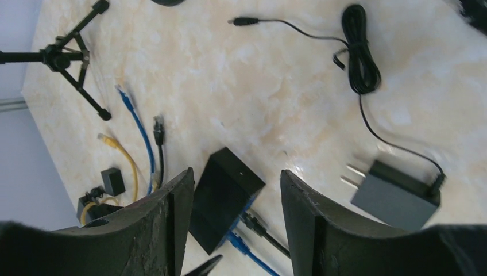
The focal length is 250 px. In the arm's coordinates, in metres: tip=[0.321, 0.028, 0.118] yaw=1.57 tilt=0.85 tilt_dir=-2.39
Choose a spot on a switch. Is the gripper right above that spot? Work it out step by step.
Switch: at (224, 198)
Going straight down, the gripper lands at: (308, 136)
Gap right in the image: about -0.085 m
Gap up in the image: about -0.083 m
Image right, in the arm's axes = (cos(yaw), sin(yaw)) = (cos(1.57), sin(1.57)) = (0.001, 1.000)
Image up, in the arm's axes = (-sin(yaw), cos(yaw)) = (-1.000, 0.001)
Move = gap right * image right + gap up * image up = -0.085 * (0.001, 1.000) + (-0.083) * (-1.000, 0.001) = (0.083, -0.085) m
Target = tip + move = (0.321, 0.028) + (0.083, -0.085) = (0.404, -0.057) m
Distance to move = sqrt(0.083^2 + (-0.085)^2) = 0.119 m
Lined up (within 0.02 m)? 0.119 >= 0.02, so no
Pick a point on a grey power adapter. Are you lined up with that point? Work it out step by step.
Grey power adapter: at (395, 195)
Going straight down, the gripper lands at: (308, 136)
Gap right in the image: about 0.078 m
Gap up in the image: about -0.026 m
Image right, in the arm's axes = (cos(yaw), sin(yaw)) = (cos(1.57), sin(1.57)) = (0.001, 1.000)
Image up, in the arm's axes = (-sin(yaw), cos(yaw)) = (-1.000, 0.001)
Move = gap right * image right + gap up * image up = 0.078 * (0.001, 1.000) + (-0.026) * (-1.000, 0.001) = (0.026, 0.078) m
Target = tip + move = (0.321, 0.028) + (0.026, 0.078) = (0.347, 0.106) m
Distance to move = sqrt(0.026^2 + 0.078^2) = 0.082 m
Lined up (within 0.02 m)? 0.082 >= 0.02, so no
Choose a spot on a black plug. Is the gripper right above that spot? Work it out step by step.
Black plug: at (256, 225)
Going straight down, the gripper lands at: (308, 136)
Gap right in the image: about -0.050 m
Gap up in the image: about -0.112 m
Image right, in the arm's axes = (cos(yaw), sin(yaw)) = (cos(1.57), sin(1.57)) = (0.001, 1.000)
Image up, in the arm's axes = (-sin(yaw), cos(yaw)) = (-1.000, 0.001)
Move = gap right * image right + gap up * image up = -0.050 * (0.001, 1.000) + (-0.112) * (-1.000, 0.001) = (0.112, -0.050) m
Target = tip + move = (0.321, 0.028) + (0.112, -0.050) = (0.433, -0.022) m
Distance to move = sqrt(0.112^2 + (-0.050)^2) = 0.123 m
Lined up (within 0.02 m)? 0.123 >= 0.02, so no
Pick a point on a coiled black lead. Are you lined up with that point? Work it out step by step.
Coiled black lead: at (358, 54)
Going straight down, the gripper lands at: (308, 136)
Gap right in the image: about 0.039 m
Gap up in the image: about 0.071 m
Image right, in the arm's axes = (cos(yaw), sin(yaw)) = (cos(1.57), sin(1.57)) = (0.001, 1.000)
Image up, in the arm's axes = (-sin(yaw), cos(yaw)) = (-1.000, 0.001)
Move = gap right * image right + gap up * image up = 0.039 * (0.001, 1.000) + 0.071 * (-1.000, 0.001) = (-0.071, 0.039) m
Target = tip + move = (0.321, 0.028) + (-0.071, 0.039) = (0.250, 0.067) m
Distance to move = sqrt((-0.071)^2 + 0.039^2) = 0.081 m
Lined up (within 0.02 m)? 0.081 >= 0.02, so no
